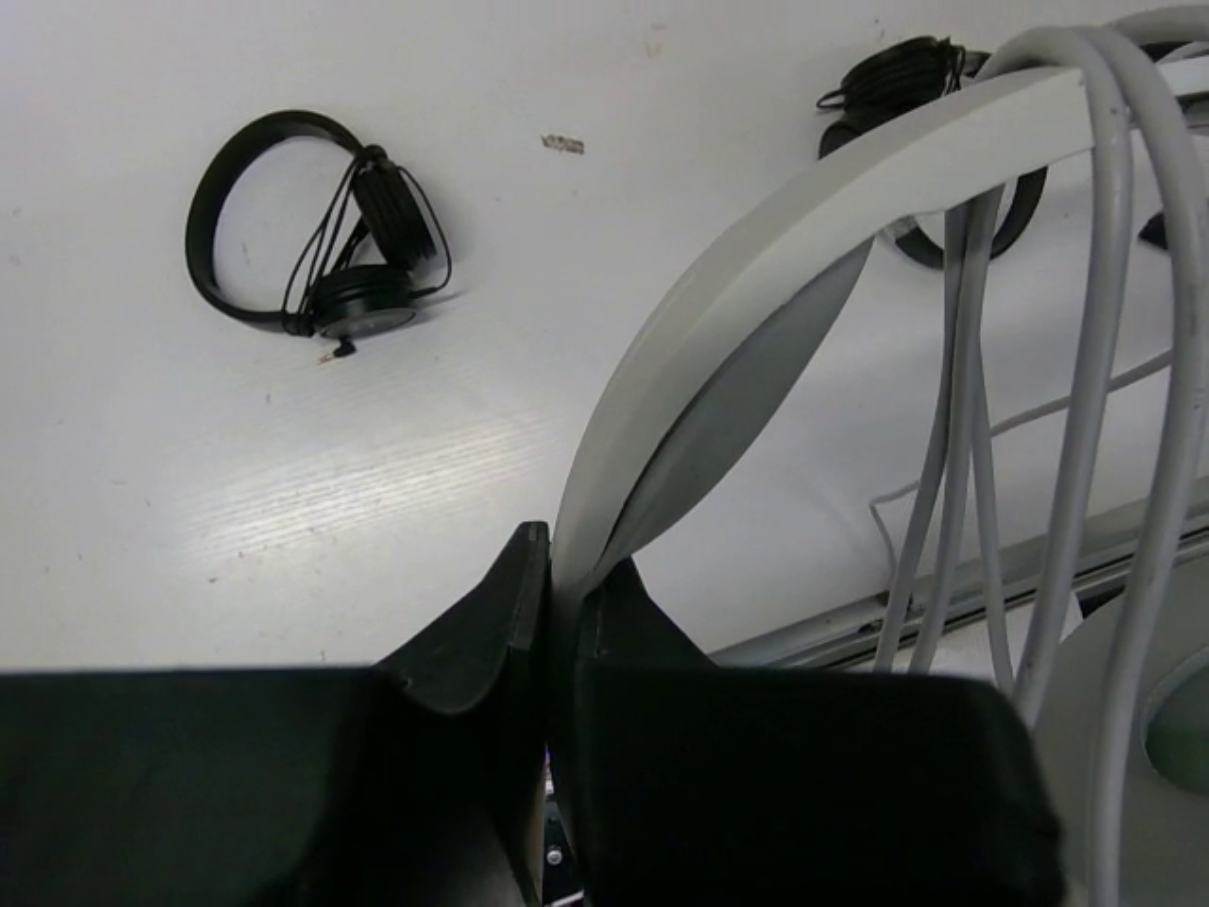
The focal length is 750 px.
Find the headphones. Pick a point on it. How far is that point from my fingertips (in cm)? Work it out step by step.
Where the fingertips would meet: at (574, 543), depth ≈ 14.9 cm
Headphones: at (350, 301), depth ≈ 46.2 cm
Ahead = object depth - fingertip depth = 46.2 - 14.9 = 31.3 cm
Right of the fingertips ≈ -15.3 cm
Down from the fingertips ≈ -11.6 cm
Distance = sqrt(ahead^2 + right^2 + down^2) = sqrt(31.3^2 + (-15.3)^2 + (-11.6)^2) = 36.7 cm
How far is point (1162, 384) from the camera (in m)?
0.568
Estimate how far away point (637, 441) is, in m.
0.097
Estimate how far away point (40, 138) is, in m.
0.508
